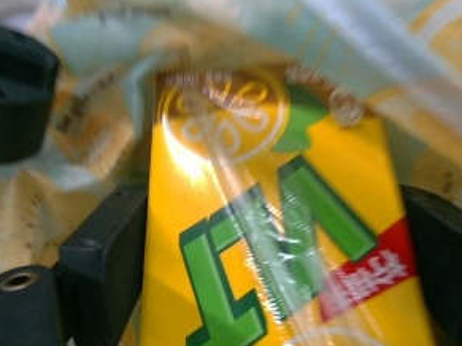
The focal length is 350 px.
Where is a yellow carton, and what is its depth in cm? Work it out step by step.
Pixel: (283, 288)
Opposite edges: (148, 219), (402, 219)
Size in the image = 402 − 148 = 254 px
Actual size ≈ 5.7 cm
Distance = focal length × actual size ÷ size in the image = 350 × 5.7 ÷ 254 = 7.9 cm
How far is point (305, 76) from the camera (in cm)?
10.0
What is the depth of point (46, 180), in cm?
10.9
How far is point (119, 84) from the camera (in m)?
0.102
